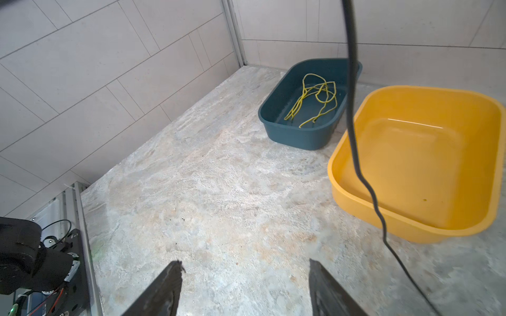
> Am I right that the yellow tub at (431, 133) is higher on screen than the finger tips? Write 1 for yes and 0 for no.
1
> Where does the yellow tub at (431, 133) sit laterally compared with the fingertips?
right 334mm
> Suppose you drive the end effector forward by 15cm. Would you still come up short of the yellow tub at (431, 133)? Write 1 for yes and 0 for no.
1
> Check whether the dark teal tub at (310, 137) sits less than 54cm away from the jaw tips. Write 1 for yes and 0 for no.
1
